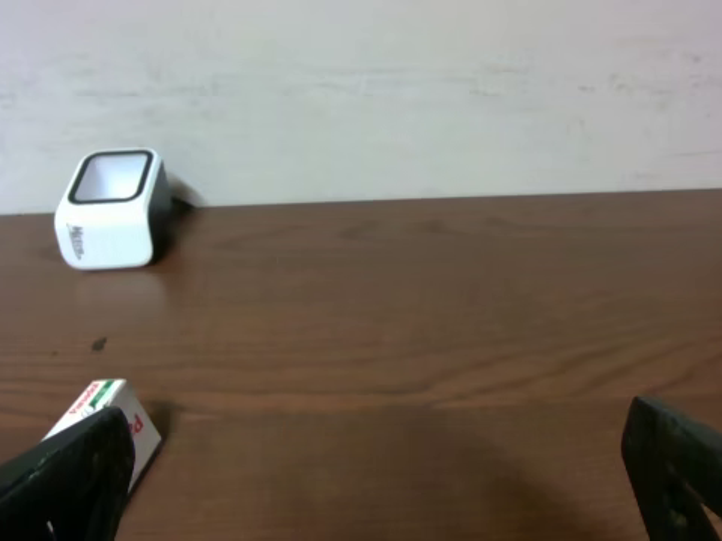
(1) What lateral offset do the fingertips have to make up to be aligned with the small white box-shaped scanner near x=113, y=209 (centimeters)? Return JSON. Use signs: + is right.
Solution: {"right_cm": -24.4}
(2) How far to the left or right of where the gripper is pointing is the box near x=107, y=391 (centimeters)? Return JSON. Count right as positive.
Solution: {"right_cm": -14.4}
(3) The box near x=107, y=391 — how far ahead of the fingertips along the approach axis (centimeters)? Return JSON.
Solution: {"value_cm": 14.1}
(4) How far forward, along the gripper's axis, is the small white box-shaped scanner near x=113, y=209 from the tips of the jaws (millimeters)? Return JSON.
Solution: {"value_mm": 368}
